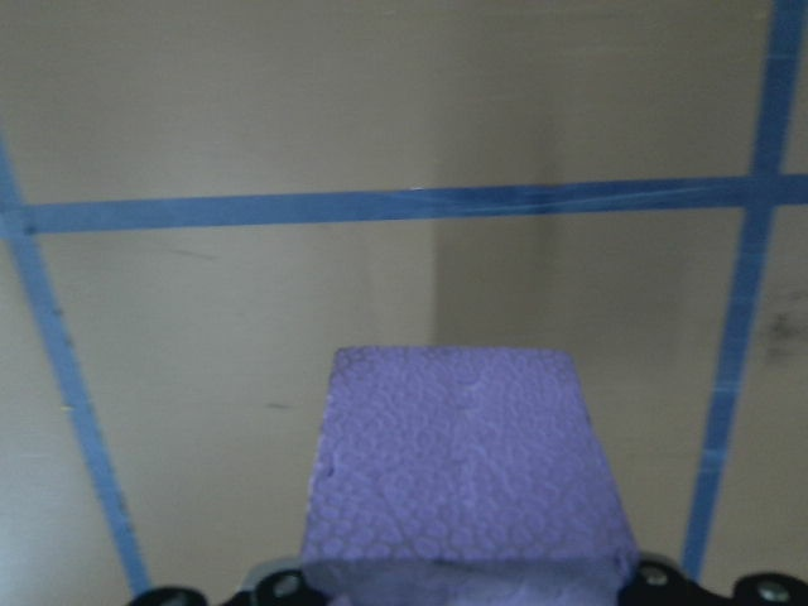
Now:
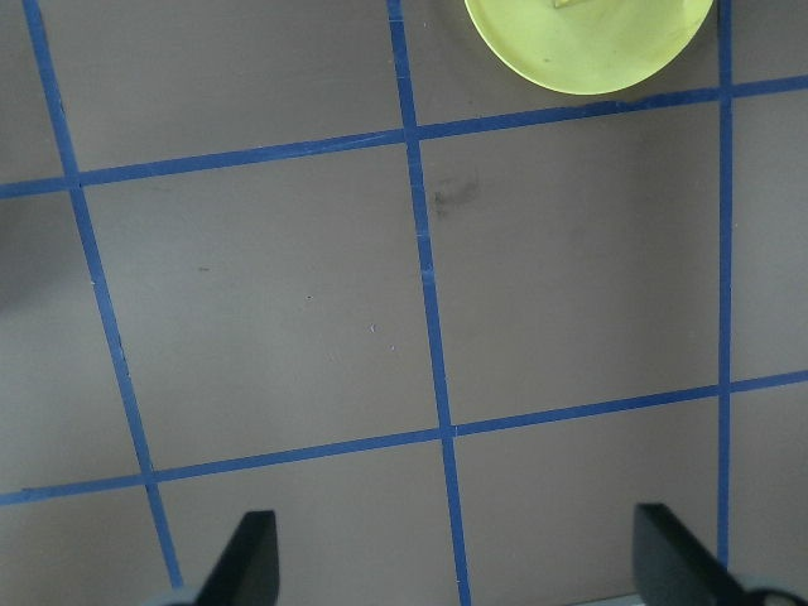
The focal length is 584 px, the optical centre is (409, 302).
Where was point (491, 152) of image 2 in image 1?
out of view
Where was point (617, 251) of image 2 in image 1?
out of view
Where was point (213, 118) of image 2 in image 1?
[322, 115]
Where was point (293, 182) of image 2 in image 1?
[478, 267]
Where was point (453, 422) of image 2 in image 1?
out of view
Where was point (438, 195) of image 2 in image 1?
[783, 320]
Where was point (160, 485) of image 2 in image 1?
out of view
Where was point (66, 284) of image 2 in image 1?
[18, 407]
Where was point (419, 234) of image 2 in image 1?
[718, 387]
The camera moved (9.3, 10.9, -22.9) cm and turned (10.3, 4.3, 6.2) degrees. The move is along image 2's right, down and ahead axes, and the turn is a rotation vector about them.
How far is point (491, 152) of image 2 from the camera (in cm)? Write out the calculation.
Same point in image 1: out of view, so can't triangulate
Estimated depth ~ 43.0 cm
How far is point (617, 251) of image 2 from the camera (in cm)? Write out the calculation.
Same point in image 1: out of view, so can't triangulate
Estimated depth ~ 45.5 cm
